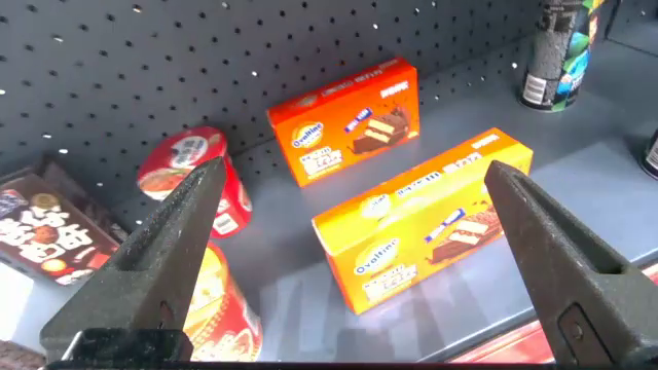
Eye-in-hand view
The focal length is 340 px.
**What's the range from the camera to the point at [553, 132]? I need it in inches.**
Somewhere near 15.8 inches.

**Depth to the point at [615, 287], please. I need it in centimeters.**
About 7.0 centimeters from the camera.

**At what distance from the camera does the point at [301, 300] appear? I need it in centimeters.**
The camera is 32.6 centimeters from the point at [301, 300].

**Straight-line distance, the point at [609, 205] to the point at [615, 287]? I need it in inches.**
Estimated: 12.9 inches.

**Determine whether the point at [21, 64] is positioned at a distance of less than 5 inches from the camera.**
Nope.

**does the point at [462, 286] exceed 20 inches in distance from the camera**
Nope.

